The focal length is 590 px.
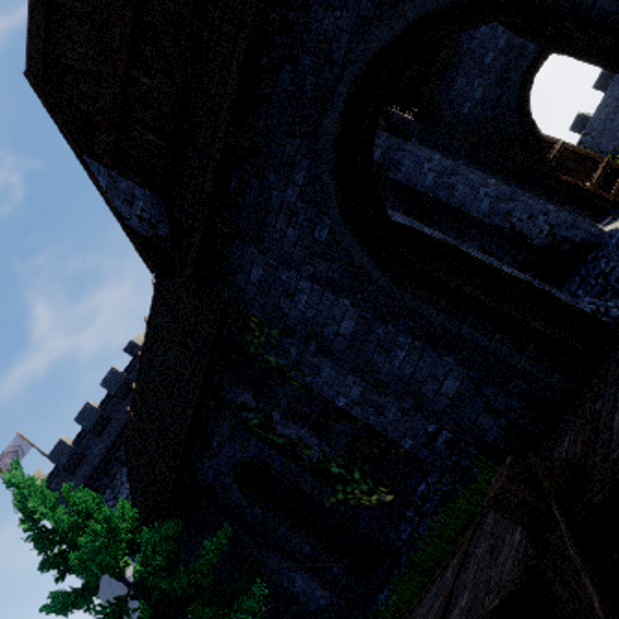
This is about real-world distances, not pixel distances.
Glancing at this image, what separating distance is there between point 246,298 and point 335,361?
61.6 inches

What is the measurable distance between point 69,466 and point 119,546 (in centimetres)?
2168

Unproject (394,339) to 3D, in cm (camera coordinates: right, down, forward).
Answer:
(105, 38, 762)

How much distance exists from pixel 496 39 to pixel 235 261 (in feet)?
39.2

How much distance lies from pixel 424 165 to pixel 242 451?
27.4 feet

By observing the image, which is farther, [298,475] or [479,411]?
[298,475]

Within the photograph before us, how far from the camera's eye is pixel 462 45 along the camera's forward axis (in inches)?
659

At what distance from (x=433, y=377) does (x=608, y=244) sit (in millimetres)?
8291

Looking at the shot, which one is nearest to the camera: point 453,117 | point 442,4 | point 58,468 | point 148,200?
point 442,4

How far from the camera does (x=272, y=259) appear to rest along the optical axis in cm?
808

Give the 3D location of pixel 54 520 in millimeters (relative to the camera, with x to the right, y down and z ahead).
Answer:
(-5923, 4885, 13208)

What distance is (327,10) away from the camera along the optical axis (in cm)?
661

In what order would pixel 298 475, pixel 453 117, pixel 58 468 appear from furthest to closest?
pixel 58 468, pixel 453 117, pixel 298 475

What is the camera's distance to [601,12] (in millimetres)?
5352

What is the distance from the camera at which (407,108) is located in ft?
60.2

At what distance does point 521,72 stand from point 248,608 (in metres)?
14.7

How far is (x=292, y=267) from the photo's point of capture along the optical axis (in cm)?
800

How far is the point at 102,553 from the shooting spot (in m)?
13.0

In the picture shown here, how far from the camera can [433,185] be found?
1512 centimetres

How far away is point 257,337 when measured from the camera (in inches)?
482

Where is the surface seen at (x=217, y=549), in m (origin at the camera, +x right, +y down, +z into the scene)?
(-2.10, 5.38, 13.04)

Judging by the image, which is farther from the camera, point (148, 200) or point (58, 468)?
point (58, 468)

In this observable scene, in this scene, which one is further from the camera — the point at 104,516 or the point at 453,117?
the point at 453,117
